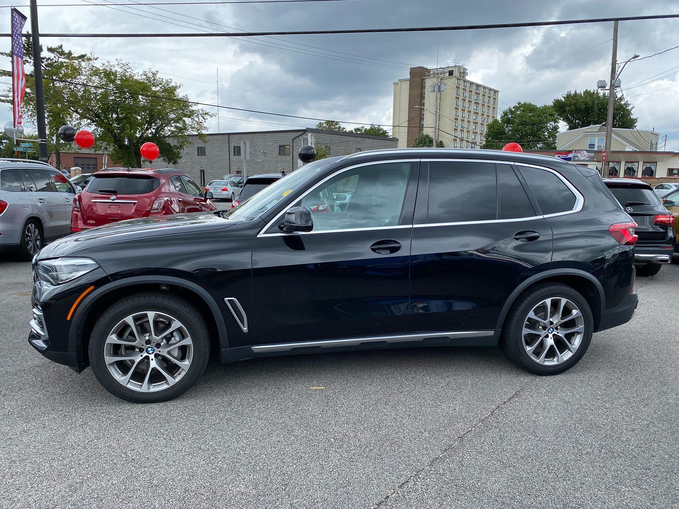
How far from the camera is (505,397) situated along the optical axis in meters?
3.73

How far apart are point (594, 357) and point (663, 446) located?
1.65m

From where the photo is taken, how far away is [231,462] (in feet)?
9.30

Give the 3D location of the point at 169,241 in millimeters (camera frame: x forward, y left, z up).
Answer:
(3490, 1165, 89)

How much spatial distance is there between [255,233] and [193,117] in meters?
34.3

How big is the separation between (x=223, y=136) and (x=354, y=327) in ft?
167

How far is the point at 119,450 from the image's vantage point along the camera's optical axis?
2.94 m

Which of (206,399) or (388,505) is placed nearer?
(388,505)

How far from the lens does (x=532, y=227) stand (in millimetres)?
4016

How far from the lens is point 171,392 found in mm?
3537

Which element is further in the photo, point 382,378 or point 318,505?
point 382,378

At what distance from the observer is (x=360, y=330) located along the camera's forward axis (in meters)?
3.75

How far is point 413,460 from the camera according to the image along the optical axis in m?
2.87

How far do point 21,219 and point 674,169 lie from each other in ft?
210

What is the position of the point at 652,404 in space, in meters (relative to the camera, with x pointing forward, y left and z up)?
(3.67, -2.26, -1.08)

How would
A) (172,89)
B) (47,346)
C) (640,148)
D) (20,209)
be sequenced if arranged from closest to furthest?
(47,346) → (20,209) → (172,89) → (640,148)

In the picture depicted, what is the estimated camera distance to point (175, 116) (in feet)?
112

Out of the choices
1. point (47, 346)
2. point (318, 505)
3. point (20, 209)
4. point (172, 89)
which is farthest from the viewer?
point (172, 89)

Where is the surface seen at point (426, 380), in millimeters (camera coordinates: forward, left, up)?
(4035, -690, -1000)

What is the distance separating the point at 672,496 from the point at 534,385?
1.42m

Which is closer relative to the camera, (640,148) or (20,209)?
(20,209)

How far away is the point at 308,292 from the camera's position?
142 inches

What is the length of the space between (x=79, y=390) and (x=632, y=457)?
369 centimetres
